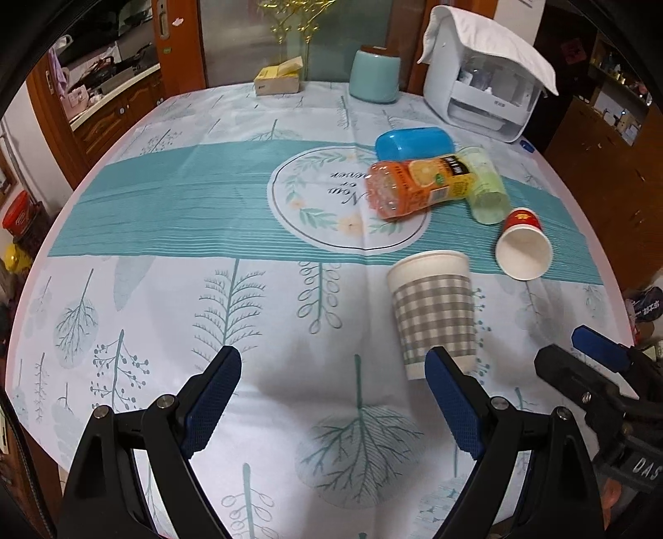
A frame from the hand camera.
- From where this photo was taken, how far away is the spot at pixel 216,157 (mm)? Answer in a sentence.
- The camera is separated from the spot at pixel 216,157 by 318 mm.
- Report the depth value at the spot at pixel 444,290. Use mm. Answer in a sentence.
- The spot at pixel 444,290 sits 159 mm from the camera.
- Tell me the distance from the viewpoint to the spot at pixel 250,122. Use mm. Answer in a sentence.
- From the viewpoint of this photo, the spot at pixel 250,122 is 380 mm away.
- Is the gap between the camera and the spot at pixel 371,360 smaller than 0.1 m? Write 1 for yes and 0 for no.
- 0
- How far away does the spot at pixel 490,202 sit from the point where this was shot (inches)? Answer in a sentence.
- The distance from the camera to the spot at pixel 490,202 is 10.0 in.
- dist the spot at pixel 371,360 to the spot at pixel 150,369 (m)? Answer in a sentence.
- The spot at pixel 150,369 lies at a distance from the spot at pixel 371,360 of about 0.191 m.
